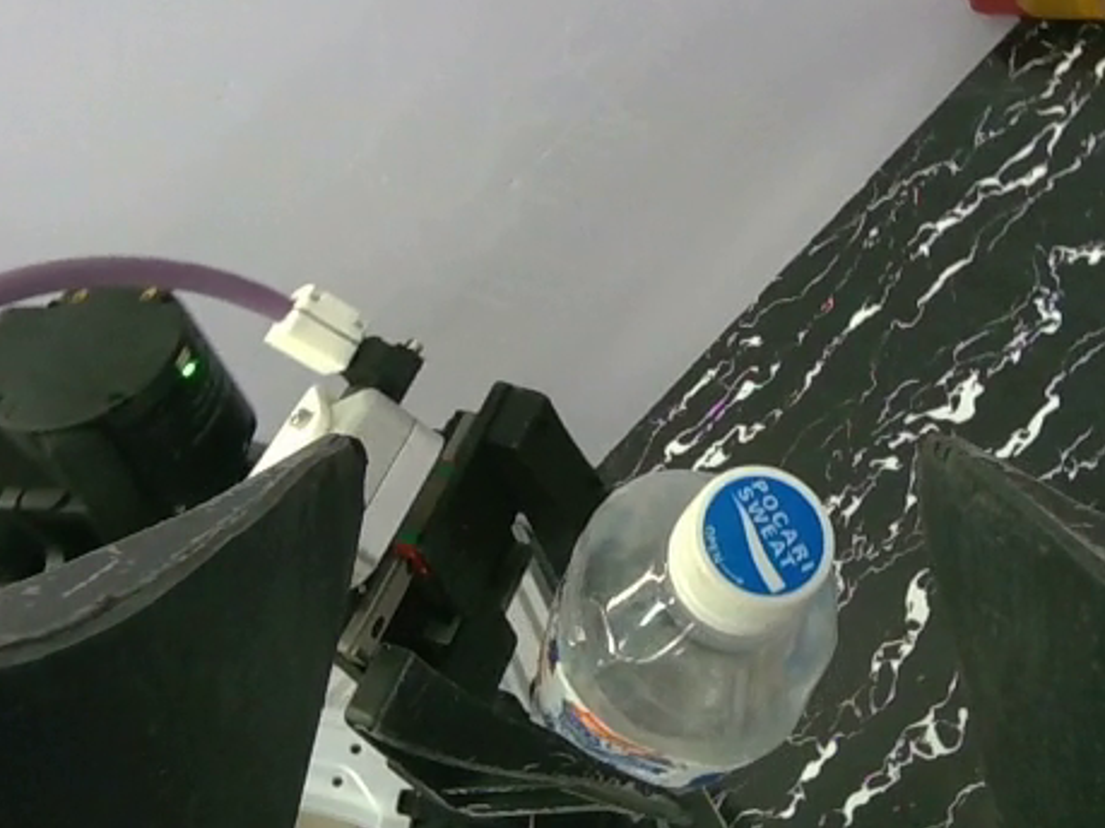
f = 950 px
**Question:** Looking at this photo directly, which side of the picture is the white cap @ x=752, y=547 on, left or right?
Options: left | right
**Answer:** right

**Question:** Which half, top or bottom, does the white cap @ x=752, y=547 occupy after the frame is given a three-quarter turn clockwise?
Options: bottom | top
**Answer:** top

